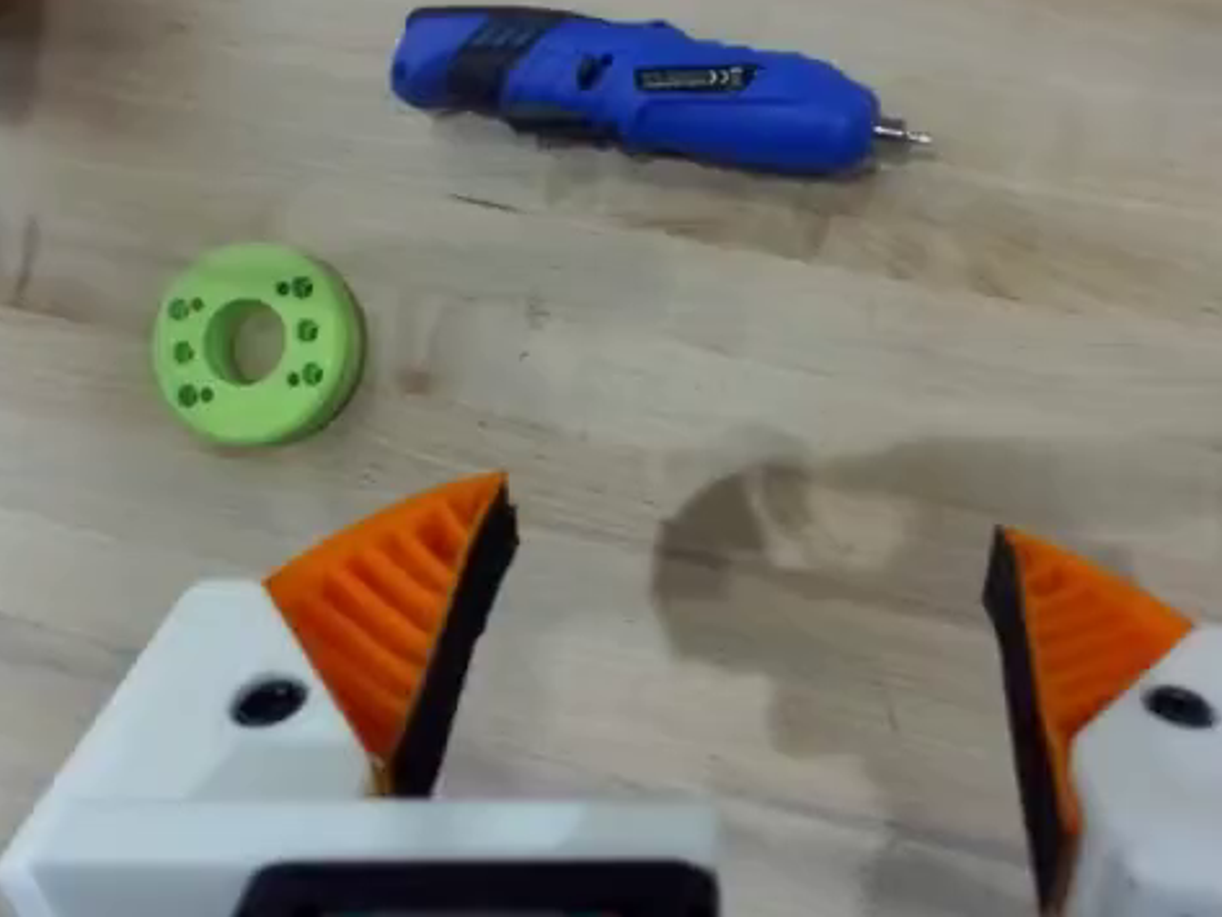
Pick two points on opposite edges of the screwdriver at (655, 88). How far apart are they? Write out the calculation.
Actual span: about 21.6 cm
Edges: (396, 48), (901, 127)
Span in pixels = sqrt((901 - 396)^2 + (127 - 48)^2) = 511 px
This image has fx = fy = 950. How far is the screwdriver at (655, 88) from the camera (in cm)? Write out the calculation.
Distance = focal length * actual span / span in pixels = 950 * 21.6 / 511 = 40.2 cm
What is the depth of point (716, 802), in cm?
39.7
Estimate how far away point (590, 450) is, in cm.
41.3
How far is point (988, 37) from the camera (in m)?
0.409
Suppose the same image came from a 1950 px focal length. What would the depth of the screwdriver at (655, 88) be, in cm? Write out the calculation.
Distance = focal length * actual span / span in pixels = 1950 * 21.6 / 511 = 82.4 cm
